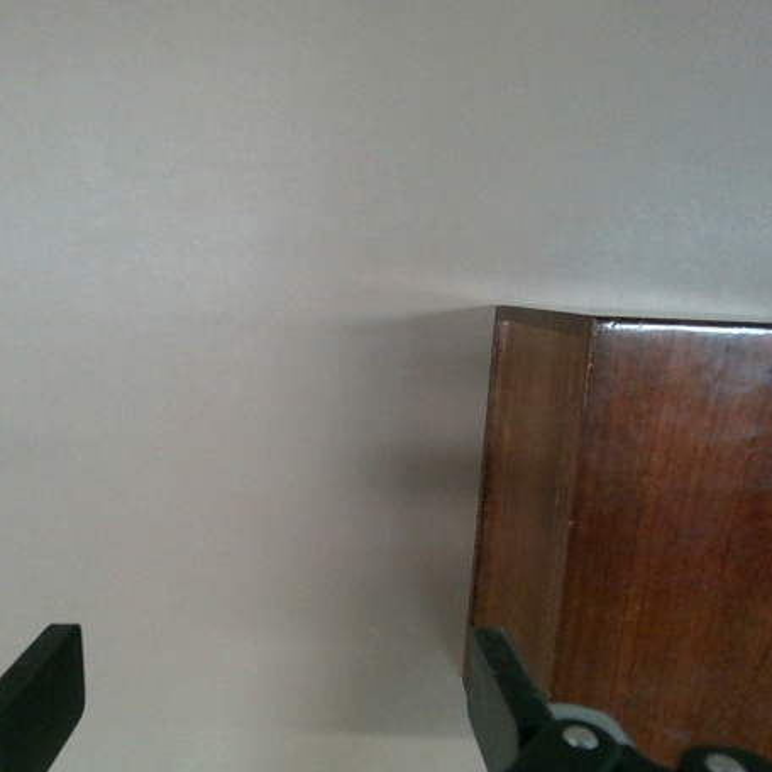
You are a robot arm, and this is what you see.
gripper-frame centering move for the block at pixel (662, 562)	20.2 centimeters to the right / 3.8 centimeters down
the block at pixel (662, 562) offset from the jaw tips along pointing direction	19.6 centimeters
